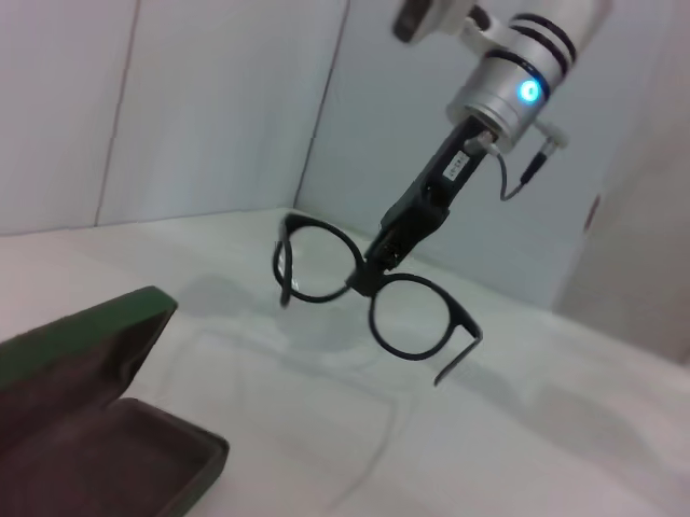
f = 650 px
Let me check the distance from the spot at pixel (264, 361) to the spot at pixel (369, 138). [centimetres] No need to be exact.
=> 50 cm
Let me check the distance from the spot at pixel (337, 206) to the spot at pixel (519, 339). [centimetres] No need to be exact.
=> 34 cm
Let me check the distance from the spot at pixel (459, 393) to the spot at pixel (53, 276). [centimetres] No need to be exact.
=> 32 cm
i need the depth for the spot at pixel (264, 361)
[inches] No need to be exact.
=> 18 in
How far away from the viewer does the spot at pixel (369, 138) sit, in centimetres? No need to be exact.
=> 89 cm
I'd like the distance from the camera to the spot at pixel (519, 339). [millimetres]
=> 692 mm
